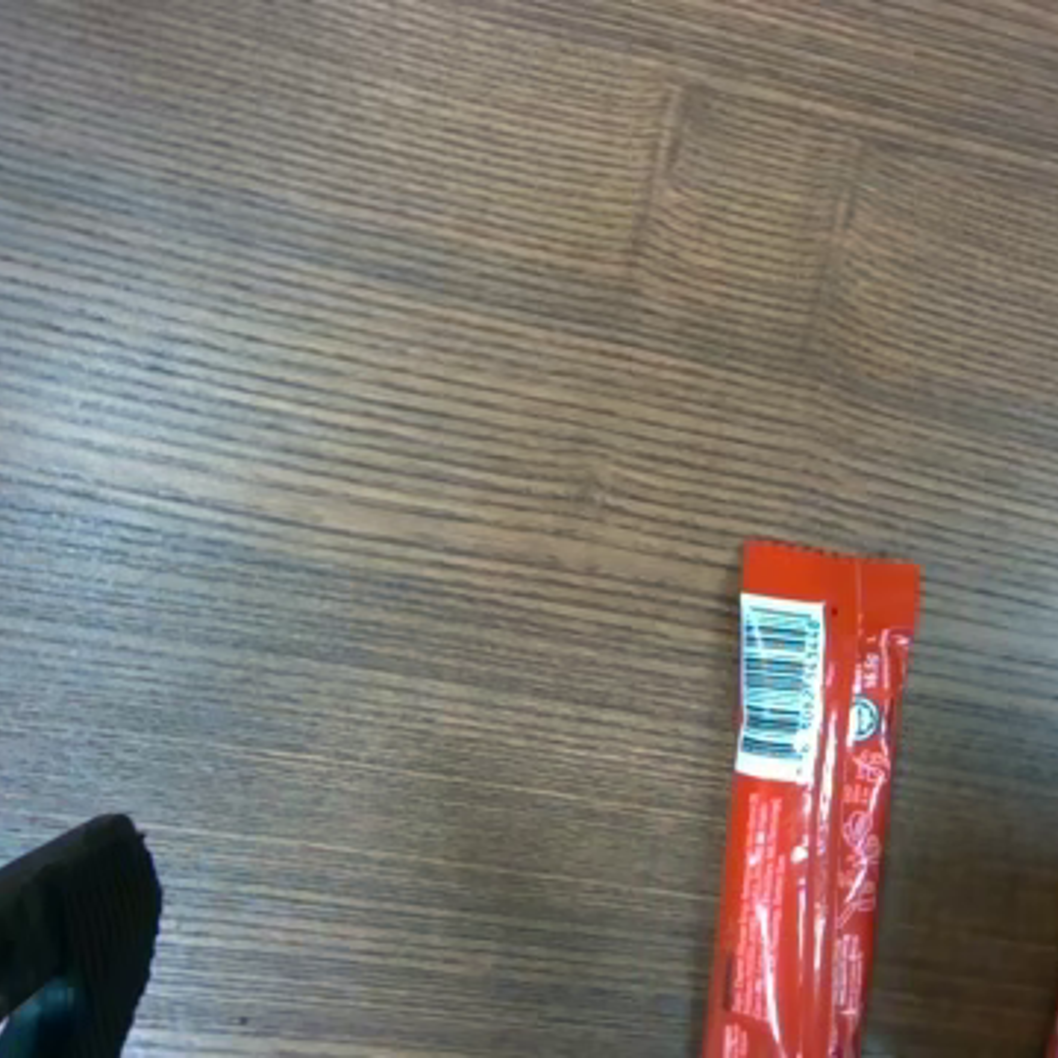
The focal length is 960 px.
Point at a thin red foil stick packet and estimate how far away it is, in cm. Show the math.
Position in the image: (830, 603)
Edges: (732, 799), (885, 812)
Size in pixels = sqrt((885 - 732)^2 + (812 - 799)^2) = 154 px
Physical size: about 2.9 cm
Distance = focal length * physical size / size in pixels = 960 * 2.9 / 154 = 18.1 cm
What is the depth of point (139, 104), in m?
0.16
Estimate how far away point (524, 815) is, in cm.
17.2
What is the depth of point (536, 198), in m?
0.17
